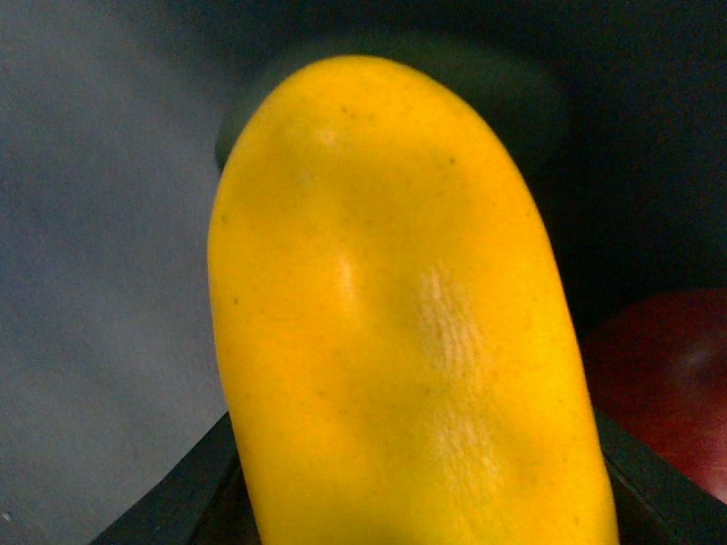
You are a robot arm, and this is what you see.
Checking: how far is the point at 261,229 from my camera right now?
About 2.5 inches.
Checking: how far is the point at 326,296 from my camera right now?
About 2.4 inches.
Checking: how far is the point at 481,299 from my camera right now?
About 2.4 inches.
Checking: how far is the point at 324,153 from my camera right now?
About 2.5 inches.
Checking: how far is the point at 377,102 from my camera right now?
About 2.5 inches.
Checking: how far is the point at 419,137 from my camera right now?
About 2.5 inches.
